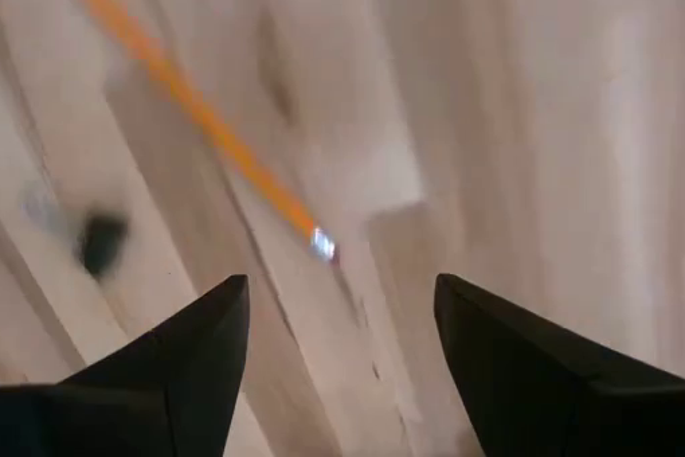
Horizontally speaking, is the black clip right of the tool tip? No
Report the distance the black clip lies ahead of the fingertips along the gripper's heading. Around 11.2 centimeters
